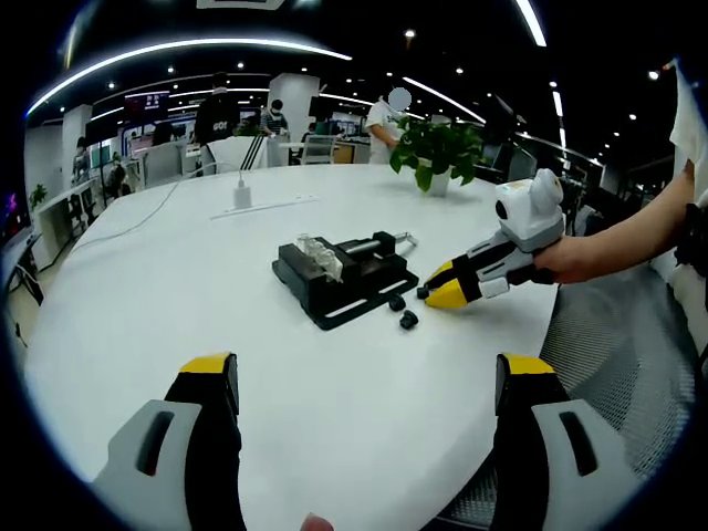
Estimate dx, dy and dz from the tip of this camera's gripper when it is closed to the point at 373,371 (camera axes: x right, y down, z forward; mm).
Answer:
(7, 39, 71)

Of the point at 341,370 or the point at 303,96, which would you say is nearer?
the point at 341,370

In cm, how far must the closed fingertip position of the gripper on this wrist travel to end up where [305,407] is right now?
7.8

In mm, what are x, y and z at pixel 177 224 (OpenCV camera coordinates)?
(-415, -78, 405)

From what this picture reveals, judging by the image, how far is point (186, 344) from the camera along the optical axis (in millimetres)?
170

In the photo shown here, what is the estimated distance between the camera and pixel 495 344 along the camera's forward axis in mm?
220

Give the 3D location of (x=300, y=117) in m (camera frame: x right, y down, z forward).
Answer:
(-1.514, -3.482, 4.916)

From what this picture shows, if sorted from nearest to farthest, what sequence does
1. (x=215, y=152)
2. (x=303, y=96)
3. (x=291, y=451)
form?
1. (x=291, y=451)
2. (x=215, y=152)
3. (x=303, y=96)

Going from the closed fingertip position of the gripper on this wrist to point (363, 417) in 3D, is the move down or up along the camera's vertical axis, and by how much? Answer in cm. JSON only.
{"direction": "down", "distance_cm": 6.0}

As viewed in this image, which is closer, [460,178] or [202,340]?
[202,340]

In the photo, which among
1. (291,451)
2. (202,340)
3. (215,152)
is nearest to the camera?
(291,451)

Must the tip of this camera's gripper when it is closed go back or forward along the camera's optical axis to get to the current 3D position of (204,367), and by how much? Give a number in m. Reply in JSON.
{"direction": "back", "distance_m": 0.039}

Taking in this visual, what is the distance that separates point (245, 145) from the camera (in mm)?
1029

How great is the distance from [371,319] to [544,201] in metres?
0.215

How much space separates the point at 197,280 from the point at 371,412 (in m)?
0.265

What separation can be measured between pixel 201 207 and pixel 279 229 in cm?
28.9

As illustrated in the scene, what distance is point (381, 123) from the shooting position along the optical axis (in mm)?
1531

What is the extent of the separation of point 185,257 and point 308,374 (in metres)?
0.285

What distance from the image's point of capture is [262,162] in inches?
43.52

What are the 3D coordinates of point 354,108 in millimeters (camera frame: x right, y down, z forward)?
(-183, -3893, 5219)

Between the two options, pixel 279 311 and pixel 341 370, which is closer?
pixel 341 370

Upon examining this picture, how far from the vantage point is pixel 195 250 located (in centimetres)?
31.9

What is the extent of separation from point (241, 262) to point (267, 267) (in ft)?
0.142

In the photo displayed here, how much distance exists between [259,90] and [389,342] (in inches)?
254.97

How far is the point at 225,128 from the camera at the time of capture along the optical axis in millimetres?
1817

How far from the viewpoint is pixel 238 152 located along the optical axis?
1.002 m

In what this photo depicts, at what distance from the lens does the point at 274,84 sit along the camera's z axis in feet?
14.045
